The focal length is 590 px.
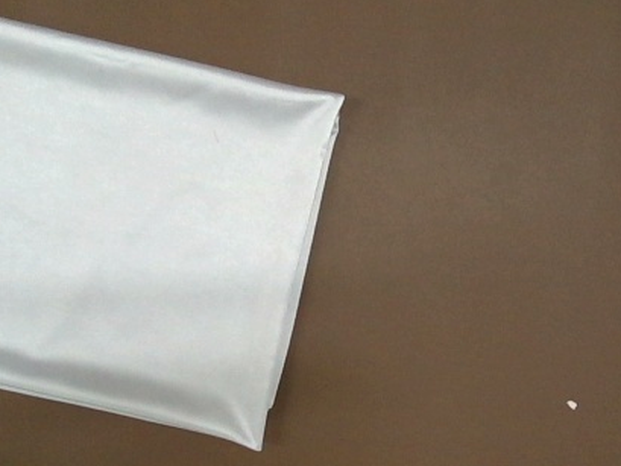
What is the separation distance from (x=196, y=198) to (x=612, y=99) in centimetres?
41.1

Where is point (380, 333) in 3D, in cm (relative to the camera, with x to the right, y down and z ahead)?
(6.9, 9.9, 57.2)

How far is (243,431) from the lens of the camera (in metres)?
0.568

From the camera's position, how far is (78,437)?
1.928ft

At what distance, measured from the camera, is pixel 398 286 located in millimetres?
571

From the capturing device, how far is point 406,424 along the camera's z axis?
1.873 ft

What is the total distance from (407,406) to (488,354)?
9.5 centimetres

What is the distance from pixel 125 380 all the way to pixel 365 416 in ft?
0.789

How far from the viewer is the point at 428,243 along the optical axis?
0.569 m

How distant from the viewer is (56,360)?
58.2 cm

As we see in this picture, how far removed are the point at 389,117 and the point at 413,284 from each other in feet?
0.533

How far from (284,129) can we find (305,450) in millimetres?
316

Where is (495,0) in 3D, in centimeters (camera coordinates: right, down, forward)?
(17.5, -21.9, 56.4)

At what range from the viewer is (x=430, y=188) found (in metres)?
0.569

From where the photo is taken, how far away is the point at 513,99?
1.850 ft

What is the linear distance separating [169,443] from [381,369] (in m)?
0.227

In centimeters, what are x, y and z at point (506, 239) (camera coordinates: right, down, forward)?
(19.1, 0.6, 56.5)

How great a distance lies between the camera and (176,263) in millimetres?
579
